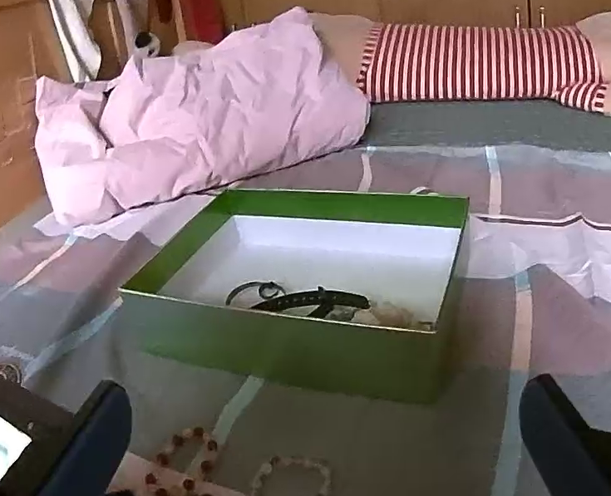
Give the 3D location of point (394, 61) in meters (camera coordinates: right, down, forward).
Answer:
(0.189, -0.402, 1.042)

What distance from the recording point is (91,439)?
9.1 centimetres

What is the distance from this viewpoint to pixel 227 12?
1331mm

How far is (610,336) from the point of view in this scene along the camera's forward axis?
358mm

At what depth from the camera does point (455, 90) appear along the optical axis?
101.8 cm

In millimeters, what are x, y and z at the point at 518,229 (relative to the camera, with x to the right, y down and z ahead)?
(242, -21, 549)

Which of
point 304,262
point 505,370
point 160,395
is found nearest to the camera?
point 505,370

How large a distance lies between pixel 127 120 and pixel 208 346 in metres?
0.512

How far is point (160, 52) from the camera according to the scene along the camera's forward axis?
110.2 centimetres

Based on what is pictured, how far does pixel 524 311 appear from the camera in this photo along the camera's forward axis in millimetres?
429

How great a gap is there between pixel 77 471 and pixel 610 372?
0.380 meters

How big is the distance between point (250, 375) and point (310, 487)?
126mm

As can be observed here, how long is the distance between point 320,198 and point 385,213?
7.2 cm

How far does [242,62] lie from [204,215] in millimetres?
405

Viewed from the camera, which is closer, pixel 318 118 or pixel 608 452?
pixel 608 452

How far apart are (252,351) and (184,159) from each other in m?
0.425

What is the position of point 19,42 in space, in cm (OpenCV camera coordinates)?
(-49.2, -34.6, 72.5)

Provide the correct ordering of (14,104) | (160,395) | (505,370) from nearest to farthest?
(505,370) → (160,395) → (14,104)

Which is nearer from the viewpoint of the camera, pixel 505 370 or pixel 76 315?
pixel 505 370

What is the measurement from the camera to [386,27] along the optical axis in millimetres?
1109

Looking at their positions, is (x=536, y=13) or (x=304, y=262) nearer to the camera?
(x=304, y=262)

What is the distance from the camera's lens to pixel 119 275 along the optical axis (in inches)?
23.14

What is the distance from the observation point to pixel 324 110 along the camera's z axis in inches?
31.51
